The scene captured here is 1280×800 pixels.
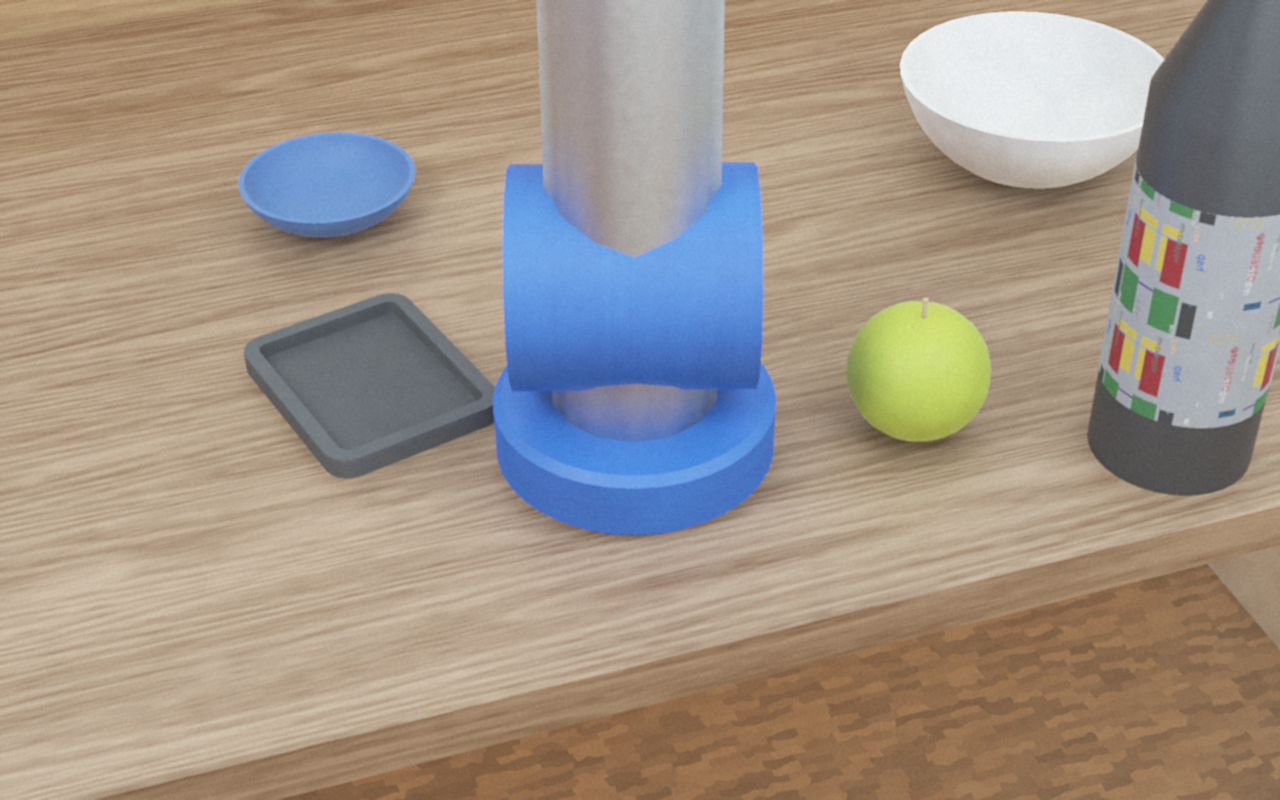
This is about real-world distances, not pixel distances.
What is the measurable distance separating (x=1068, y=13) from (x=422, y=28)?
429 mm

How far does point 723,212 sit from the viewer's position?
78.7 cm

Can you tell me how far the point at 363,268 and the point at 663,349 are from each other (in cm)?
27.6

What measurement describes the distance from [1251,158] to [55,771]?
53.2 centimetres

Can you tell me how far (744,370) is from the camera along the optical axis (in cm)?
80.4

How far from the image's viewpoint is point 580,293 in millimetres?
781

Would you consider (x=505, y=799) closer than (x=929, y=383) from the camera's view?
No

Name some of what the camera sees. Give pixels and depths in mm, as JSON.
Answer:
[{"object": "bowl", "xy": [1030, 95], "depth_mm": 1132}]

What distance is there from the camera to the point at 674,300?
30.78 inches

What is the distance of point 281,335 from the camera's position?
0.945m

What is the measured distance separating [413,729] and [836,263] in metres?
0.383

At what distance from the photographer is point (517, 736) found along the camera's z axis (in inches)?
30.80

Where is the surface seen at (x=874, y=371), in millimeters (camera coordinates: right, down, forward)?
(108, -13, 861)

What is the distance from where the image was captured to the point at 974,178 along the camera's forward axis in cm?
108.2

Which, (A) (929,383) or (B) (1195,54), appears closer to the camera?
(B) (1195,54)

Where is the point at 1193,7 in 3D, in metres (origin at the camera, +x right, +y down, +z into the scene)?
(0.370, -0.263, 1.254)

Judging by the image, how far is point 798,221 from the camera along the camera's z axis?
1.047 meters

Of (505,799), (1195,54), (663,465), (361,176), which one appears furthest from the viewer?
(505,799)
